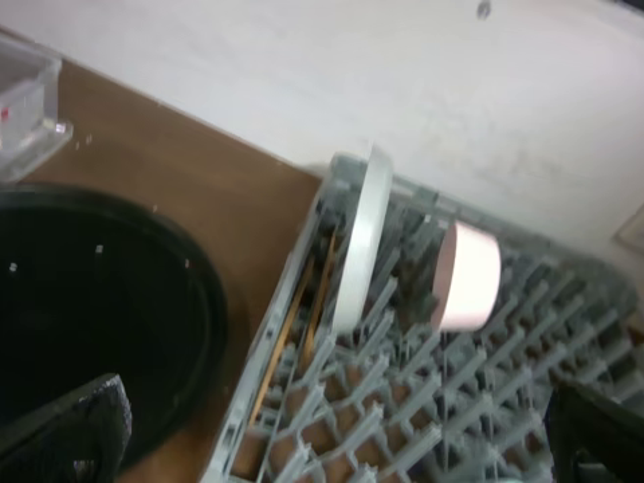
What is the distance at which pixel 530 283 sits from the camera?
0.675 meters

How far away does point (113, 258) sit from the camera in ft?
1.615

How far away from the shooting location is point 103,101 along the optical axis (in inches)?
28.22

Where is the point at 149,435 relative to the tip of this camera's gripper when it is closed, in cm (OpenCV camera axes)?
(-14.9, 13.1, 27.7)

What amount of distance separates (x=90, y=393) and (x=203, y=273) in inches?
16.93

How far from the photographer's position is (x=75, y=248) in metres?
0.485

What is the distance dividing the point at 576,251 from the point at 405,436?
42.0cm

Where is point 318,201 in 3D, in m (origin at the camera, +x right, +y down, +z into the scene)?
(-0.004, -0.051, 0.566)

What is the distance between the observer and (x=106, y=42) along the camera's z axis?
738 mm

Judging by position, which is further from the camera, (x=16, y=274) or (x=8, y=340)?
(x=16, y=274)

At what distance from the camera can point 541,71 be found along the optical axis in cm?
56.7

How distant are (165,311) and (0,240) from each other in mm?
189

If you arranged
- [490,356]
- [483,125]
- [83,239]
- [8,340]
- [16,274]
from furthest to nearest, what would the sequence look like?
[483,125] → [490,356] → [83,239] → [16,274] → [8,340]

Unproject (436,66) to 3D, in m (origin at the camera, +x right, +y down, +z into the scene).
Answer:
(0.161, -0.245, 0.602)

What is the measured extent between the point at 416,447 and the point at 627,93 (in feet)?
1.693

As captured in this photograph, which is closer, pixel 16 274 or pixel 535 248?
pixel 16 274

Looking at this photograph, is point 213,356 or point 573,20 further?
point 573,20

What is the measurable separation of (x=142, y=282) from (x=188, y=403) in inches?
5.92

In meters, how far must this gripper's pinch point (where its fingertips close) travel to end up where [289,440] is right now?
0.338

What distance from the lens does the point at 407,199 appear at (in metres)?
0.653

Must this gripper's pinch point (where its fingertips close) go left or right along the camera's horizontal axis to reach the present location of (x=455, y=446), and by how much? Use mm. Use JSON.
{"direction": "right", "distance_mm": 134}

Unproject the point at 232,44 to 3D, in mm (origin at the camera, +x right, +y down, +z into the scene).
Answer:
(-138, -305, 673)

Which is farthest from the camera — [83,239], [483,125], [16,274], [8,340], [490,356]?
[483,125]

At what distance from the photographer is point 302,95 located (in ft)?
2.254

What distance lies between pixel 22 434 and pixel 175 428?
1.149 ft

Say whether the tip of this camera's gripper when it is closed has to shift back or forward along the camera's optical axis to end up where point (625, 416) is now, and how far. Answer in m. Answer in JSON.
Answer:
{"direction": "back", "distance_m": 0.022}

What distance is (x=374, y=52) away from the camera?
617 millimetres
